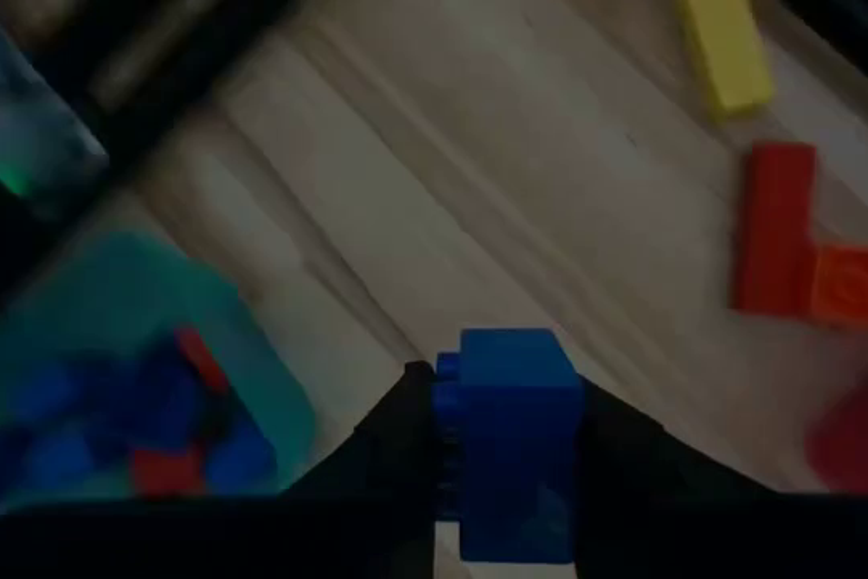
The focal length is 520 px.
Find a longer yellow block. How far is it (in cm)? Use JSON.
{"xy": [724, 39], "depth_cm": 23.3}
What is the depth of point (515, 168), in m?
0.255
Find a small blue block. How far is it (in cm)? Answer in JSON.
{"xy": [241, 457], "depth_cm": 22.2}
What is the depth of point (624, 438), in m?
0.070
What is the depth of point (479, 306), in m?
0.254
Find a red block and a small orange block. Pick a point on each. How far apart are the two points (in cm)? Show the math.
Red block: pixel (777, 250), depth ≈ 22.7 cm
Small orange block: pixel (859, 272), depth ≈ 21.7 cm
Gap across the image ≈ 3.1 cm
Depth gap = 22.7 - 21.7 = 1.0 cm
Distance = sqrt(gap across the image^2 + depth gap^2) = sqrt(3.1^2 + 1.0^2) = 3.3 cm
